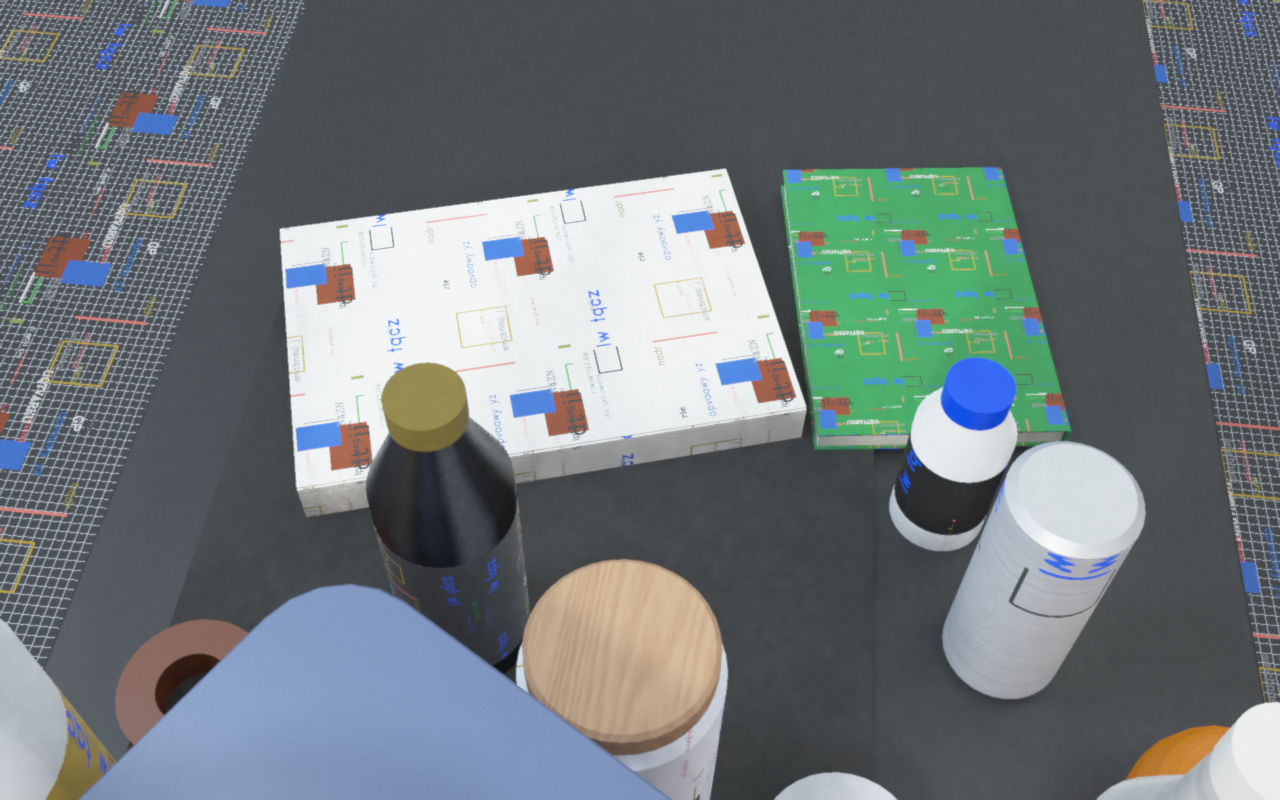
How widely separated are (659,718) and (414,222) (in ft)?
1.239

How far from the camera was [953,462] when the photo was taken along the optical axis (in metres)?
0.601

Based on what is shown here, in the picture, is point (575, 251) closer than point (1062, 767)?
No

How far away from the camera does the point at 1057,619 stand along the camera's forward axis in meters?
0.547

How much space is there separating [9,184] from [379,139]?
1450 mm

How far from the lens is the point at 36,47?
7.267ft

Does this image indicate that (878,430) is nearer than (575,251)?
Yes

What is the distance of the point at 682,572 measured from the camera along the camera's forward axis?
64.6 centimetres

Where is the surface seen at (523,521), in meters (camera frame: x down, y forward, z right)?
(0.059, 0.662, -0.056)

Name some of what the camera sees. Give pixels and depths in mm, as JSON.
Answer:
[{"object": "book", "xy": [911, 299], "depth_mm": 731}, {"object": "jar", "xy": [632, 669], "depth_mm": 462}]

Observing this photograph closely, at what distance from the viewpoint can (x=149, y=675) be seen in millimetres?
592

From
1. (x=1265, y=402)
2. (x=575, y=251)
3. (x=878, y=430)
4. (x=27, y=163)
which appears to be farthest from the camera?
(x=27, y=163)

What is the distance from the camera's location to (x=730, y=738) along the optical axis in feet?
1.962

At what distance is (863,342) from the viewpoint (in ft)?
2.339

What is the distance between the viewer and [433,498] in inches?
19.64

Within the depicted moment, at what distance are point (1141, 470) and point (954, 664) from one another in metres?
0.157

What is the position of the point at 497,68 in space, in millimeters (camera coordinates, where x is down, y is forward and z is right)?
(-209, 860, -90)

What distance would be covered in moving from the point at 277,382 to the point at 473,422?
9.36 inches
